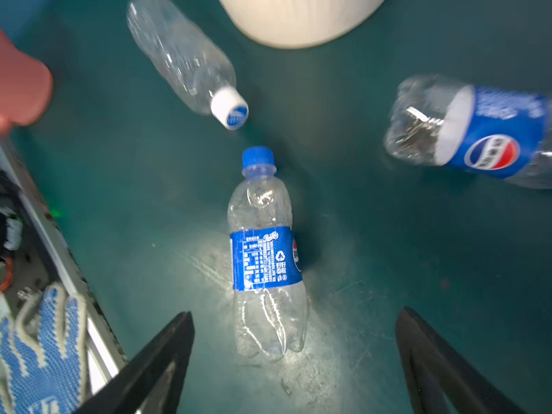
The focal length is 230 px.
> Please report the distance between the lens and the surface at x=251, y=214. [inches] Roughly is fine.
The depth of the surface at x=251, y=214 is 8 inches.
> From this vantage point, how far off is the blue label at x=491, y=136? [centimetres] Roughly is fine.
Relative to the camera, the blue label at x=491, y=136 sits at a depth of 15 centimetres.
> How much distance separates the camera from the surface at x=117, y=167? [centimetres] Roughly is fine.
From the viewpoint of this photo, the surface at x=117, y=167 is 31 centimetres away.
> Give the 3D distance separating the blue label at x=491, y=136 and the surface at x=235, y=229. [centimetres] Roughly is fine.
The distance of the blue label at x=491, y=136 from the surface at x=235, y=229 is about 19 centimetres.
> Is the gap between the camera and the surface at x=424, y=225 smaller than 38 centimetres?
Yes.
